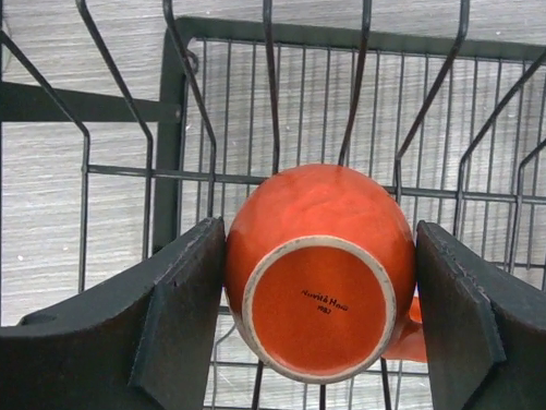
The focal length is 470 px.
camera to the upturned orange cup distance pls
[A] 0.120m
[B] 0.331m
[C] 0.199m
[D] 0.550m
A
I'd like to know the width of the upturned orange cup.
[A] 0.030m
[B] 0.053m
B
